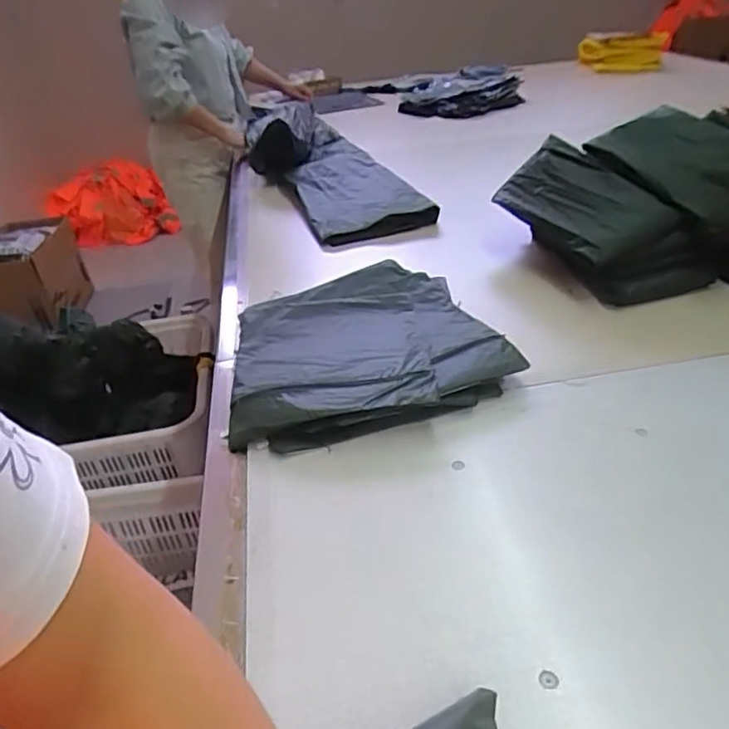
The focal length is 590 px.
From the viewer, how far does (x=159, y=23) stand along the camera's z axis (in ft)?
5.205

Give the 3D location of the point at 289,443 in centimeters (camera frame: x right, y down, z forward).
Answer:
(-8.9, 9.4, 69.5)

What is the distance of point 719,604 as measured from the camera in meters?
0.511

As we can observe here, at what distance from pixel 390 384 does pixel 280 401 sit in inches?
5.48

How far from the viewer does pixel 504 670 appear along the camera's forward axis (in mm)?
466

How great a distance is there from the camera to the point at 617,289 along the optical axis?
91.6 centimetres

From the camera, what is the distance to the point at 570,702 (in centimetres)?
44.6

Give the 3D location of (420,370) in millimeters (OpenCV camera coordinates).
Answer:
(72, 8, 757)

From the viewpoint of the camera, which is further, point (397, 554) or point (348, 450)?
point (348, 450)

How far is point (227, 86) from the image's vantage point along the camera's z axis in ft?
5.445

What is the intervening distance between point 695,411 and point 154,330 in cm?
150.6

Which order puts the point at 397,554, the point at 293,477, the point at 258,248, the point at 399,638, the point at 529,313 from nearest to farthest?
the point at 399,638 → the point at 397,554 → the point at 293,477 → the point at 529,313 → the point at 258,248

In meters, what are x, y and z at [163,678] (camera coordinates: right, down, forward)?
(-0.084, 0.131, 0.245)

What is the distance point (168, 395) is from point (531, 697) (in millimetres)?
1510

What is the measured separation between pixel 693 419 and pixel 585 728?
389 millimetres

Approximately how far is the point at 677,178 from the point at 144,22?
1.374 metres

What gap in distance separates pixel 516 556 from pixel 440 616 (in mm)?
98

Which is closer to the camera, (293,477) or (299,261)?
(293,477)

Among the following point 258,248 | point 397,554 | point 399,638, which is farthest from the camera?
point 258,248

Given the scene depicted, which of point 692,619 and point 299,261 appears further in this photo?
point 299,261

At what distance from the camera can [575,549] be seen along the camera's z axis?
565mm

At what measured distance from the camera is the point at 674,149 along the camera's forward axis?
0.979 m

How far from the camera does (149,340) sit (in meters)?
1.757
